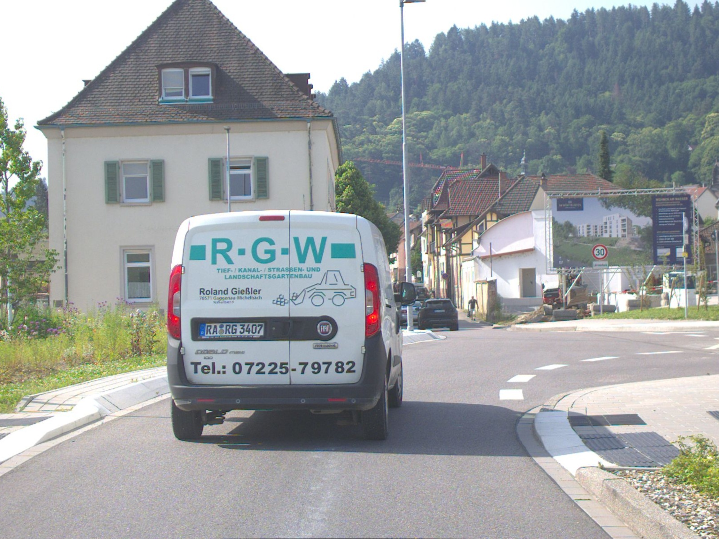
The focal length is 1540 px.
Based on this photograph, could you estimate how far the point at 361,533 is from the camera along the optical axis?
8412 millimetres

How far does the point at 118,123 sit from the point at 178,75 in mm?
3198

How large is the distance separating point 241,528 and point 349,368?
3.26 meters

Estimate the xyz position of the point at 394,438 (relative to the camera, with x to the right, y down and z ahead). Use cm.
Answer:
(27, 130, 1199)

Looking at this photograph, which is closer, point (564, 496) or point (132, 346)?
point (564, 496)

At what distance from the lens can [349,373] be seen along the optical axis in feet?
38.0

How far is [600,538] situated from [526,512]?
2.95 ft

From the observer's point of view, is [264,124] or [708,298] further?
[264,124]

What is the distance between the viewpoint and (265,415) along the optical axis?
11.6 meters

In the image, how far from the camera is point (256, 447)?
12129 mm

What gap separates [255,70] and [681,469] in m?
54.9

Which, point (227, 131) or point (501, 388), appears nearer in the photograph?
point (501, 388)

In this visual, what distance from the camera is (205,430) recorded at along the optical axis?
12148 millimetres

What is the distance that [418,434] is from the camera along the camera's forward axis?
13063 mm

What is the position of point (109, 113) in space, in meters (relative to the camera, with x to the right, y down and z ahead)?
(-10.12, -6.26, 62.21)

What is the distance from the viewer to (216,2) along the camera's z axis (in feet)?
215

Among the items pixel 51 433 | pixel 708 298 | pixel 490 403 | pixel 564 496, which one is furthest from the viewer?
pixel 708 298

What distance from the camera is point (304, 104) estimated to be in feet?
204

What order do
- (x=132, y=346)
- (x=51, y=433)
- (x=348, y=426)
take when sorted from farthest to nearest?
1. (x=132, y=346)
2. (x=51, y=433)
3. (x=348, y=426)

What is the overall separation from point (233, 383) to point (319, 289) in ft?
3.16

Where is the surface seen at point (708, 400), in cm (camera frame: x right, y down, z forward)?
(331, 124, 1465)

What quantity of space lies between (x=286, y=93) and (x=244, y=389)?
51905 millimetres

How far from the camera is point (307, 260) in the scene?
1169 centimetres
